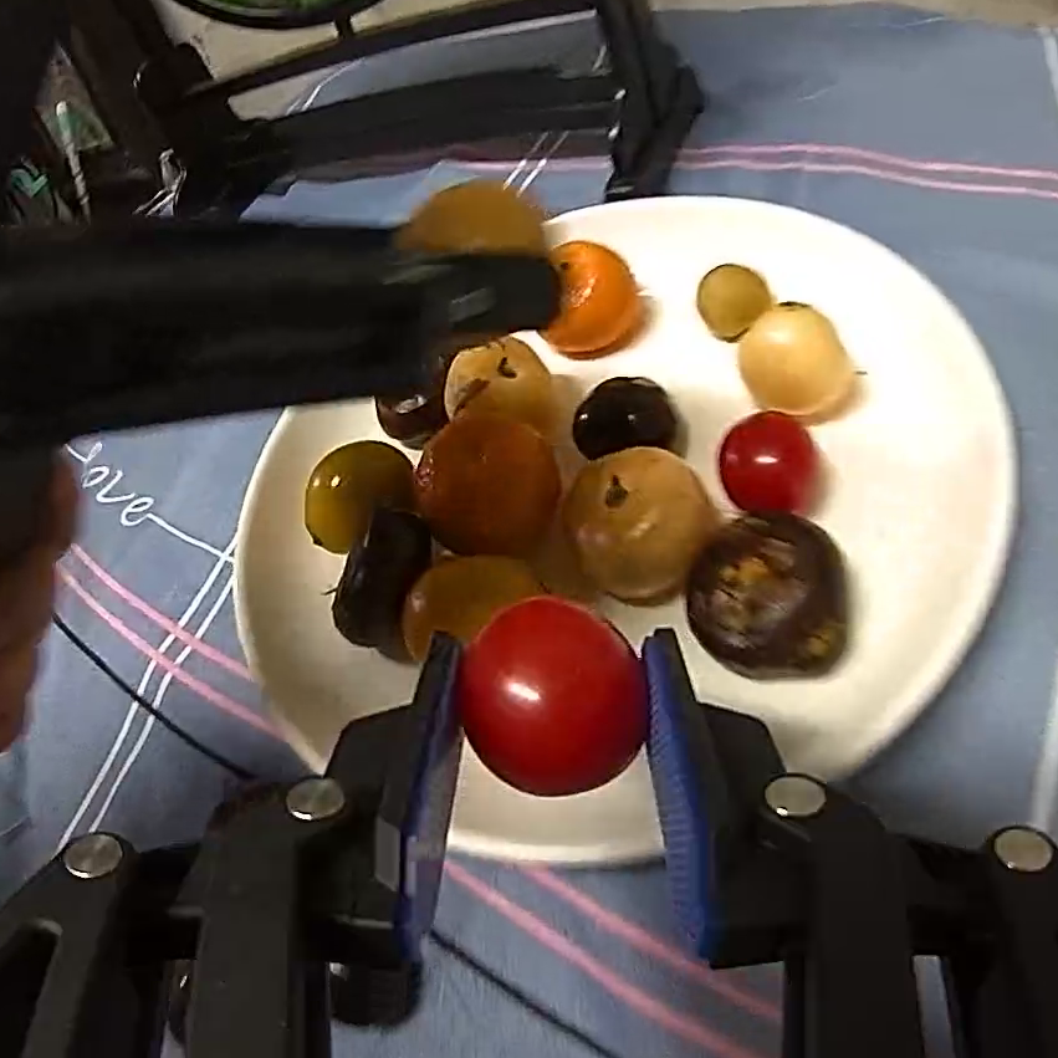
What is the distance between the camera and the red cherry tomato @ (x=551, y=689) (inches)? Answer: 4.6 inches.
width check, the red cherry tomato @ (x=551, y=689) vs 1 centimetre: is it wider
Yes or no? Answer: Yes.
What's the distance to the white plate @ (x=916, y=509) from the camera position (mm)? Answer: 206 millimetres.
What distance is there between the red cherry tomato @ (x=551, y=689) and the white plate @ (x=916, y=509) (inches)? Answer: 5.5 inches.
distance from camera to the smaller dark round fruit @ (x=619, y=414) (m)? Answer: 0.243 metres.
